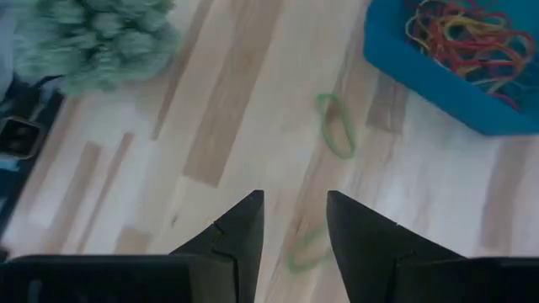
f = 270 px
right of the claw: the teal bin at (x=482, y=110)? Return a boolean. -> true
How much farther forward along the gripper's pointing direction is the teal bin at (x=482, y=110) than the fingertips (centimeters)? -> 14.4 centimeters
